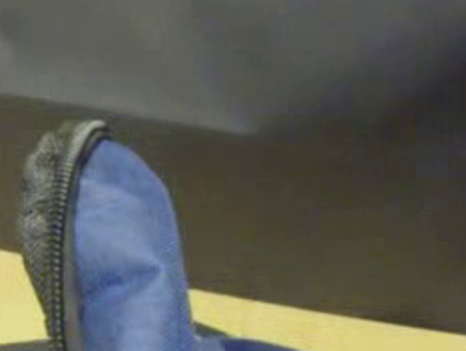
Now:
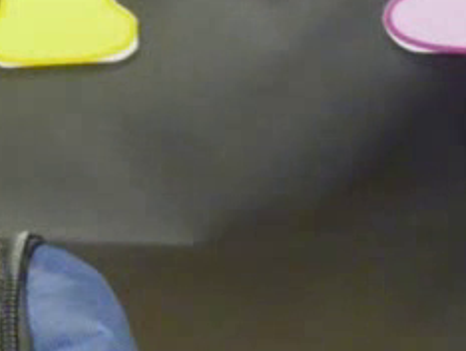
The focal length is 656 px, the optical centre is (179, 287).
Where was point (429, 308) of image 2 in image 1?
out of view
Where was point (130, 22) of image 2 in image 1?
out of view
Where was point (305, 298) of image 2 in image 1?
[349, 215]
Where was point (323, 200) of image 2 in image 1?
[388, 114]
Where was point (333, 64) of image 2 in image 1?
out of view
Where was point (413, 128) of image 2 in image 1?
out of view
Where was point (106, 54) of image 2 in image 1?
out of view
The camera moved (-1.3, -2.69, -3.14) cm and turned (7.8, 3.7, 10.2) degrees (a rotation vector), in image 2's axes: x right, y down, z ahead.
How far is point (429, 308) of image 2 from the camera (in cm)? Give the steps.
Match in image 1: out of view, so can't triangulate
Estimated depth ≈ 57.1 cm
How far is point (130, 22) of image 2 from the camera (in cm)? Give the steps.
Match in image 1: out of view, so can't triangulate
Estimated depth ≈ 51.7 cm
